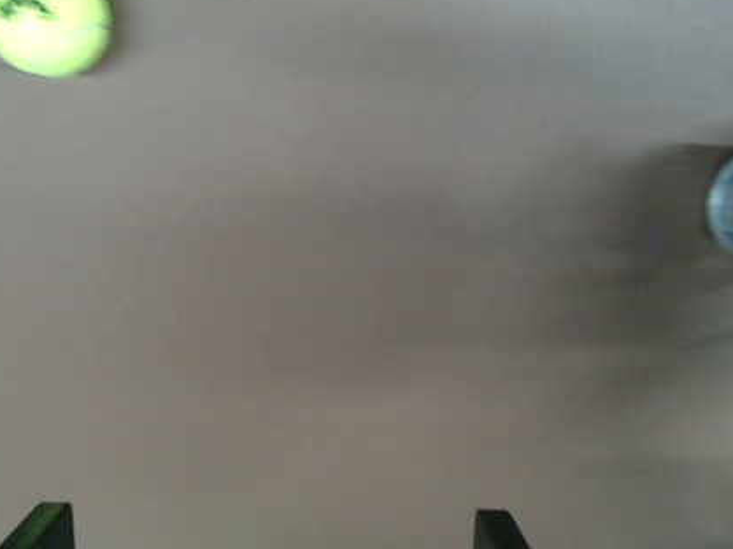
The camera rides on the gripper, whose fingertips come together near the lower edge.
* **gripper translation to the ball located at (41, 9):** Left 14.2 cm; up 19.8 cm; forward 22.6 cm
